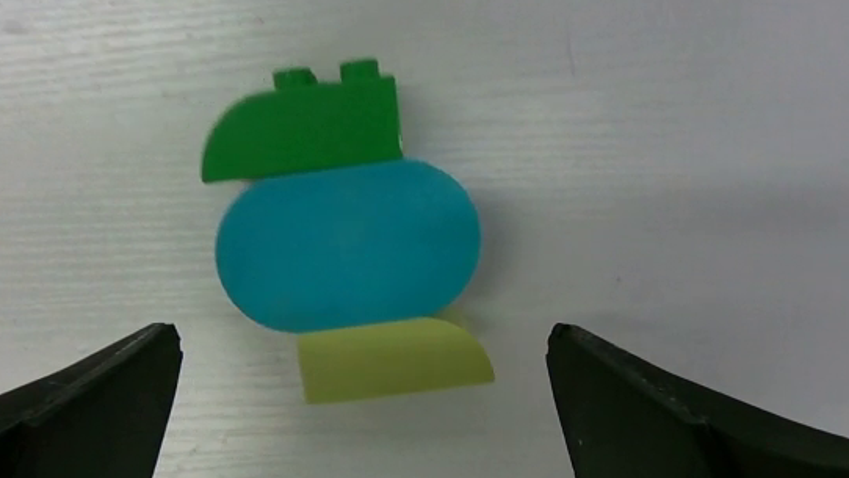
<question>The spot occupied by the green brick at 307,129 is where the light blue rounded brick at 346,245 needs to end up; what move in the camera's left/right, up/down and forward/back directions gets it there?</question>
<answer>Left: 0.9 cm, then up: 2.6 cm, then back: 0.4 cm.</answer>
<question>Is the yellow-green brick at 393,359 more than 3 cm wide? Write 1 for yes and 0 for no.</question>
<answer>0</answer>
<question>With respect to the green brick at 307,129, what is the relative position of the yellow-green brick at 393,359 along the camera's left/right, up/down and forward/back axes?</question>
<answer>Right: 2.0 cm, then down: 5.4 cm, then forward: 1.0 cm.</answer>
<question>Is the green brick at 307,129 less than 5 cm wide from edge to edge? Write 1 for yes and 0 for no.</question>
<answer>1</answer>
